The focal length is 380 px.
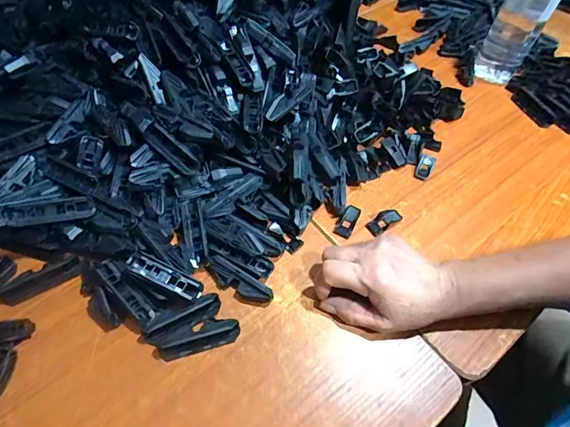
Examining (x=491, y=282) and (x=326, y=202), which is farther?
(x=326, y=202)

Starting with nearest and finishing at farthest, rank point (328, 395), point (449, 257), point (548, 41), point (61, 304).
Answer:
1. point (328, 395)
2. point (61, 304)
3. point (449, 257)
4. point (548, 41)

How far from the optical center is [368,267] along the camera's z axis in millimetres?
334

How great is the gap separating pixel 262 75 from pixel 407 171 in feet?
0.710

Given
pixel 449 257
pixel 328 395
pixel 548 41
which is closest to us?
pixel 328 395

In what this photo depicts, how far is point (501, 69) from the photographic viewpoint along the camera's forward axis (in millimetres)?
592

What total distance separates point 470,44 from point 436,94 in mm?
179

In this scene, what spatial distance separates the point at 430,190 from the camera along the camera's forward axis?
18.38 inches

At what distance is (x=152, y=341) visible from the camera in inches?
13.83

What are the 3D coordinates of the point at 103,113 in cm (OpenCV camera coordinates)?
(-19.7, -10.9, 41.5)

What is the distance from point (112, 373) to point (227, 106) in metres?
0.289

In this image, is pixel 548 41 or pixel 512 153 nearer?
pixel 512 153

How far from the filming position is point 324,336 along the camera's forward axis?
1.182ft

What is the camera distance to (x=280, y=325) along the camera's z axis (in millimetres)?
364

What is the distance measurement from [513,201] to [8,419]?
1.841 feet

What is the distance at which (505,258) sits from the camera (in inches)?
13.92

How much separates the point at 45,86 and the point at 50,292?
24.2 cm

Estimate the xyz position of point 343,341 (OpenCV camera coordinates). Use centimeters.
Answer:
(5.5, 12.1, 35.9)

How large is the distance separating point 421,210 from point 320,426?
0.845ft

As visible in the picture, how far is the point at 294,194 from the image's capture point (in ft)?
1.336

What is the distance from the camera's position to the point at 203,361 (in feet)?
1.125

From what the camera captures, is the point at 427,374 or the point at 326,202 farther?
the point at 326,202

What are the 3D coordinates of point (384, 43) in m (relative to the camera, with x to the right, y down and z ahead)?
(0.165, -0.281, 0.632)
